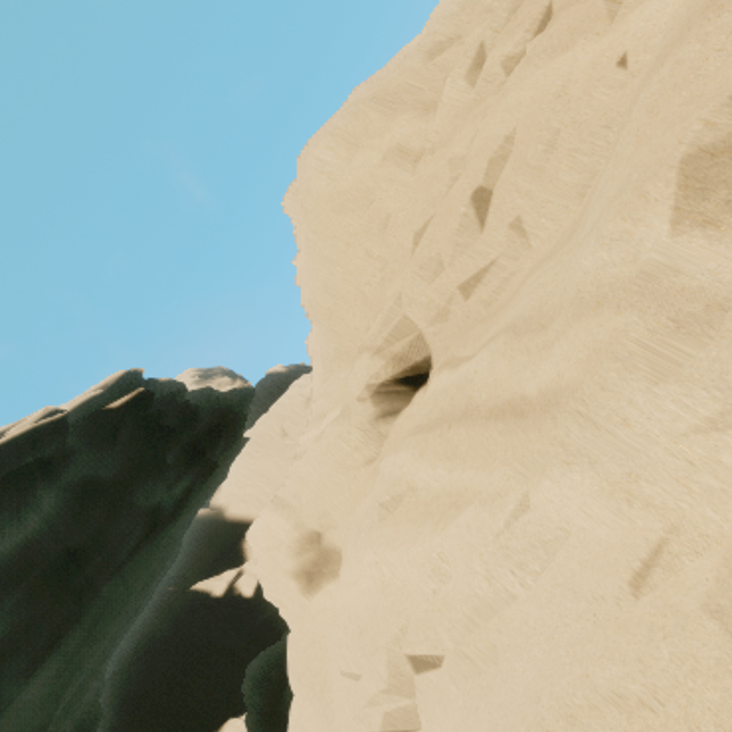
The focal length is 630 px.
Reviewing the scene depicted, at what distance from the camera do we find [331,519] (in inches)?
248

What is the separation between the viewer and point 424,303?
202 inches

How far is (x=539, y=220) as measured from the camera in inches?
176

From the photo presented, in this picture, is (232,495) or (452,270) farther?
(232,495)

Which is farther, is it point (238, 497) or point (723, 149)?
point (238, 497)

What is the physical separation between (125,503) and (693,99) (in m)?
15.8

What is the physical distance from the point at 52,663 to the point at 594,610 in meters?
17.7

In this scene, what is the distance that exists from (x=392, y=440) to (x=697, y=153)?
3.19 metres

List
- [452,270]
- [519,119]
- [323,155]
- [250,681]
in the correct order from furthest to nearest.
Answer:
1. [250,681]
2. [323,155]
3. [452,270]
4. [519,119]

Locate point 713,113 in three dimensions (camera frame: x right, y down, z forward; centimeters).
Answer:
(122, -90, 249)

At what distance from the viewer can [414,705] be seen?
3.91m

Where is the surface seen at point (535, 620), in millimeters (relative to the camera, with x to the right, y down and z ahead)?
(720, 1117, 2814)

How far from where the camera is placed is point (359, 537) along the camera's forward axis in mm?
4665

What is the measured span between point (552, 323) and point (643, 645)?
4.82ft

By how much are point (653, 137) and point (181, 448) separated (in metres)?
16.0

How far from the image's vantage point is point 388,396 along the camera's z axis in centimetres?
525

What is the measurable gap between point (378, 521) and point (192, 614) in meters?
61.1

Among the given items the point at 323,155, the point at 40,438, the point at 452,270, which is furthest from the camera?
the point at 40,438

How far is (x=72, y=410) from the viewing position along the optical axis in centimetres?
1547

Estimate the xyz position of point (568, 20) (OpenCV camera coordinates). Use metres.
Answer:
(1.28, -2.23, 4.44)

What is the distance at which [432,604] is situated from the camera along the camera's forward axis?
3400 mm

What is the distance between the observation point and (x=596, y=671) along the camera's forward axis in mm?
2429

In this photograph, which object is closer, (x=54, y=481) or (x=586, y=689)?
(x=586, y=689)
